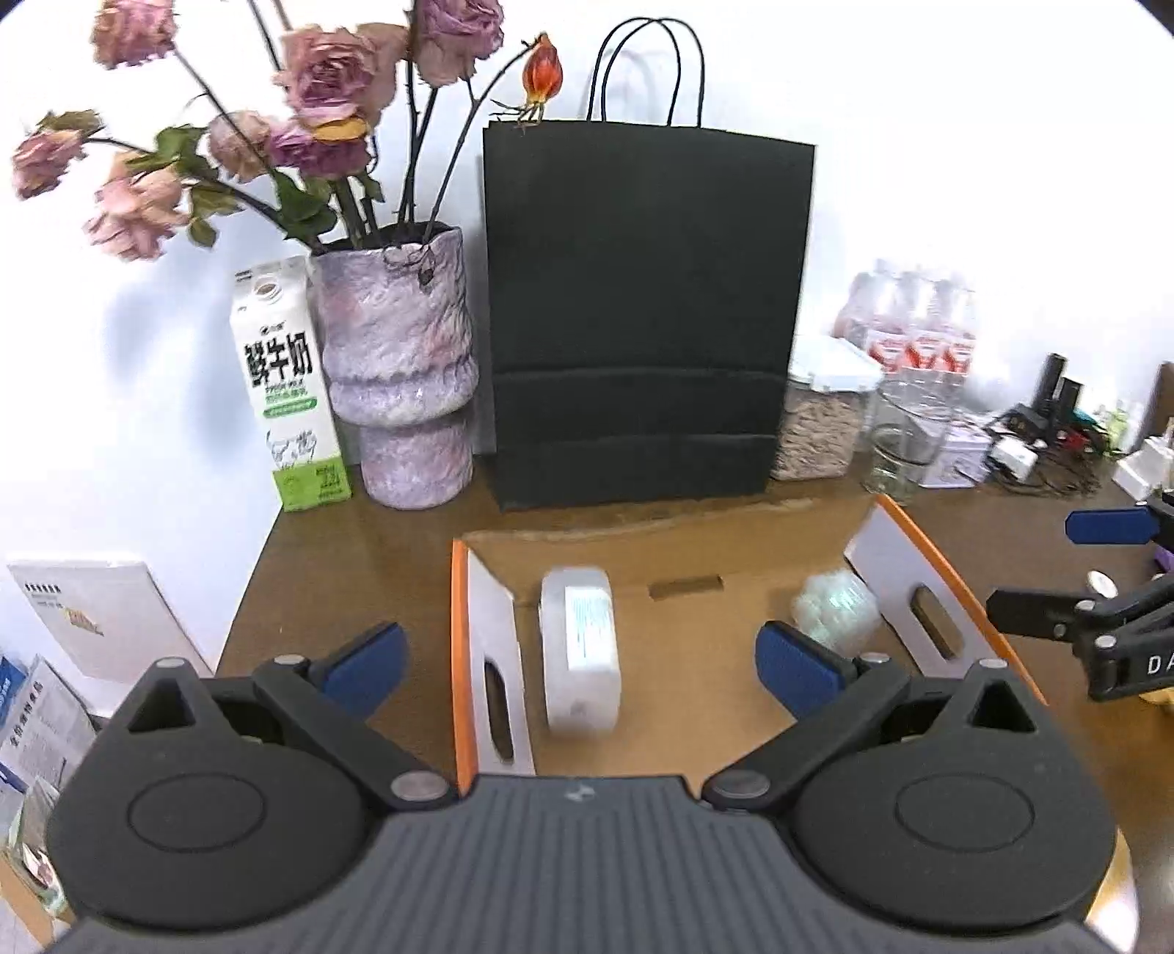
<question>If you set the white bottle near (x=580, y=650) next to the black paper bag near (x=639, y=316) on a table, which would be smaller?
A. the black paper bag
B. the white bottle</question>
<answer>B</answer>
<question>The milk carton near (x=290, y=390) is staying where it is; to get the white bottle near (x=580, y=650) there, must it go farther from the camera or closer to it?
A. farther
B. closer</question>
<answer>A</answer>
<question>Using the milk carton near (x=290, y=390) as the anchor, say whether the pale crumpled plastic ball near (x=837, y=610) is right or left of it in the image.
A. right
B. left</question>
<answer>A</answer>
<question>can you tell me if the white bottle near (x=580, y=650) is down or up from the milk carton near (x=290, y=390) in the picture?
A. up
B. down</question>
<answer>B</answer>
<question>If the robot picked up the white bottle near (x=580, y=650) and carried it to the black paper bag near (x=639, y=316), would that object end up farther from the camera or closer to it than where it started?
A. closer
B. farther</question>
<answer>B</answer>
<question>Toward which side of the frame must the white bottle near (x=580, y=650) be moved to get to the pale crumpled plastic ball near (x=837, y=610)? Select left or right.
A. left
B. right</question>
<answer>B</answer>
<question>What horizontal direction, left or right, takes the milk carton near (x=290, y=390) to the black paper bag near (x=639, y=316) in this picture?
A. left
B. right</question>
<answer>B</answer>
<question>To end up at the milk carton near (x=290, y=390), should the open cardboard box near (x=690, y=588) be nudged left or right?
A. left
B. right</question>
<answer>A</answer>
